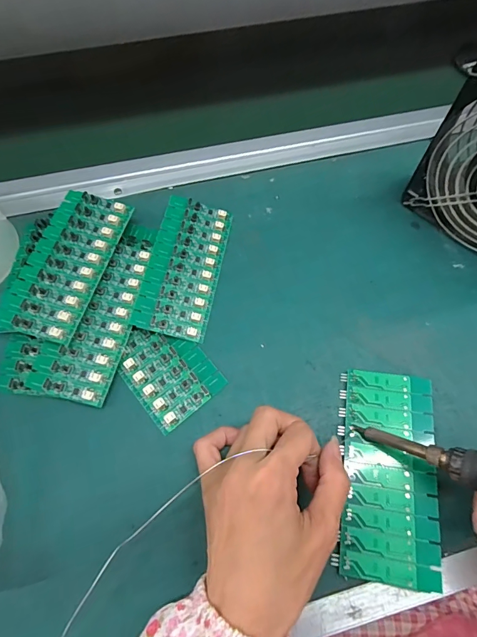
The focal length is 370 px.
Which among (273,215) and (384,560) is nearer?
(384,560)

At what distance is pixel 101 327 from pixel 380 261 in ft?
0.85

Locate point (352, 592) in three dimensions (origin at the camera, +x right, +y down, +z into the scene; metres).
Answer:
(0.074, 0.178, 0.239)

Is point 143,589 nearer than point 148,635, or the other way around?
point 148,635

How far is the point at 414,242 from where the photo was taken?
35.2 cm

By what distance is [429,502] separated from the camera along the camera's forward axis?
250 mm

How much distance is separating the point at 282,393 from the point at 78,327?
0.17 meters

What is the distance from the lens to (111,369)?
0.29m

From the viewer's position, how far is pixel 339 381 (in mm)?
296

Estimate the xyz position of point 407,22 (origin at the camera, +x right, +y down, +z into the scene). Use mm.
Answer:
(266, -467, 566)

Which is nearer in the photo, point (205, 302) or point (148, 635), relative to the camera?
point (148, 635)

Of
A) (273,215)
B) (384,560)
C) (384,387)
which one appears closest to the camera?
(384,560)

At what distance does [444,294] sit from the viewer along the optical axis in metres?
0.33

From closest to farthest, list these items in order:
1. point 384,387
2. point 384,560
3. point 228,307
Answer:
point 384,560 → point 384,387 → point 228,307

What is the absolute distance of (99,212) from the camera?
33.5 cm

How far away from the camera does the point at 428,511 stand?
248 millimetres

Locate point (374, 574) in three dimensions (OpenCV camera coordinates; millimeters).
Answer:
(88, 165, 238)

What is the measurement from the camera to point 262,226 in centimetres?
36.1

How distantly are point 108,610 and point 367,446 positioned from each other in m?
0.20

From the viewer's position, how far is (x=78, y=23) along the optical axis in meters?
0.44

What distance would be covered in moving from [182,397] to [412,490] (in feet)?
0.59

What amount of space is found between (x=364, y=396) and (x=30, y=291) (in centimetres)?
28.1

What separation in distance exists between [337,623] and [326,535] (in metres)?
0.08
